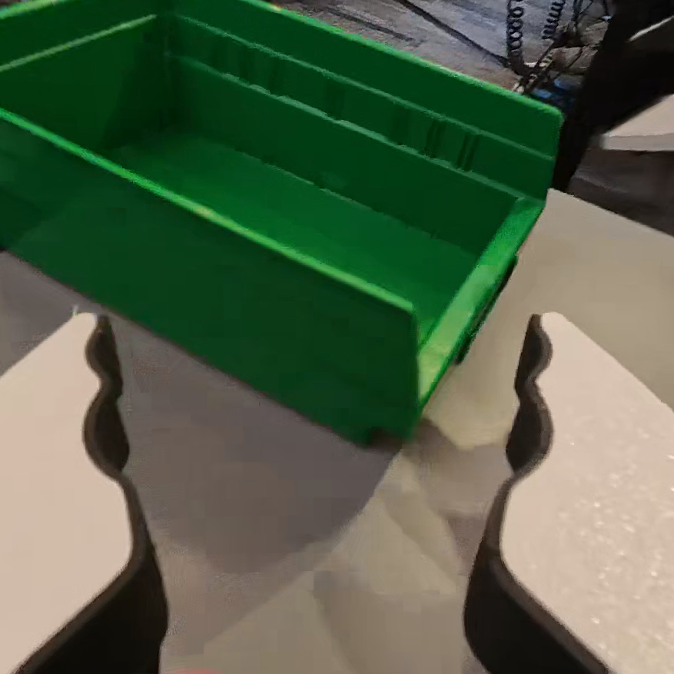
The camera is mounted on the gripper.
### What's the distance from my viewpoint to the empty green plastic bin at (x=268, y=199)? Answer in a sentence.
It's about 42.9 centimetres away.

### For this image, determine the depth of the spot at (x=660, y=133). Tell me briefly.
Depth: 23.4 centimetres.

### Along the viewing direction, how far away is the spot at (x=31, y=392)? Tell me briefly.
Estimated at 9.7 centimetres.

### What's the distance from my viewpoint to the spot at (x=429, y=165)? Tell me briefly.
About 40.2 centimetres.

### What's the range from the camera to the spot at (x=625, y=269)? Tell me briefly.
About 44.4 centimetres.

